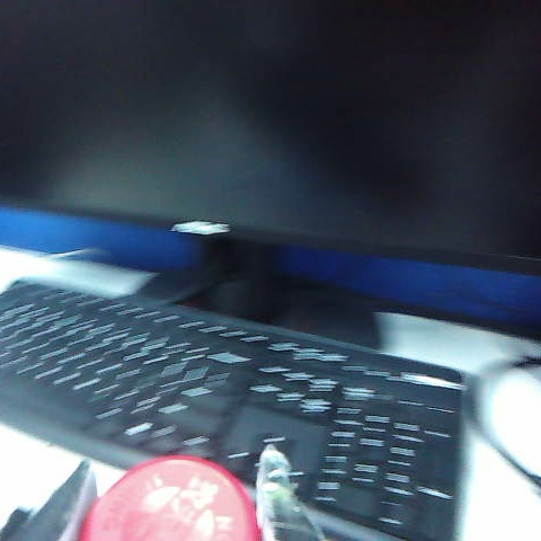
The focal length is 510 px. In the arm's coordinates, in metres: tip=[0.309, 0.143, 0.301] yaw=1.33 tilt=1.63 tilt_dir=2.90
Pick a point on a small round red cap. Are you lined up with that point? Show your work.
Small round red cap: at (170, 500)
Where the gripper would land, going straight down: (177, 468)
Offset right in the image ≈ 0.000 m
Offset up in the image ≈ -0.009 m
Image right, in the arm's axes = (cos(yaw), sin(yaw)) = (cos(1.33), sin(1.33)) = (0.238, 0.971)
Image up, in the arm's axes = (-sin(yaw), cos(yaw)) = (-0.971, 0.238)
Move = offset right · image right + offset up · image up = 0.000 · (0.238, 0.971) + (-0.009) · (-0.971, 0.238) = (0.009, -0.002) m
Target = tip + move = (0.309, 0.143) + (0.009, -0.002) = (0.318, 0.141) m
Length of the move = √(0.009² + (-0.002)²) = 0.009 m
Lined up (within 0.02 m)? 0.009 < 0.02, so yes
